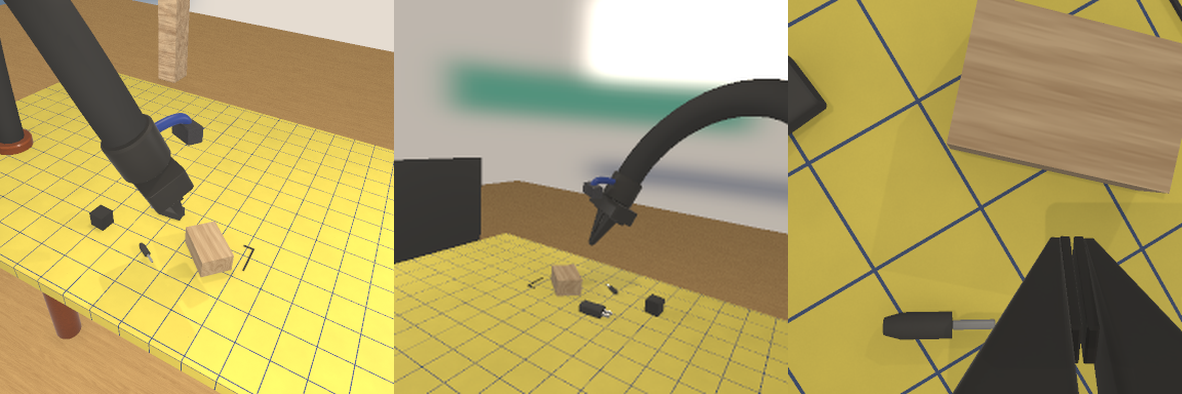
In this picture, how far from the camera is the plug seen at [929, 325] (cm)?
about 20.6 cm
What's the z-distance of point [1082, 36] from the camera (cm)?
about 17.8 cm
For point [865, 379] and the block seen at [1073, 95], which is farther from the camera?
point [865, 379]
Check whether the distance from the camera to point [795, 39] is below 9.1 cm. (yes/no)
no
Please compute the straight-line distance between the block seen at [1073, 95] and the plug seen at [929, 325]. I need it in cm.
about 10.6 cm
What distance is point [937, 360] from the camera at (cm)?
about 21.7 cm
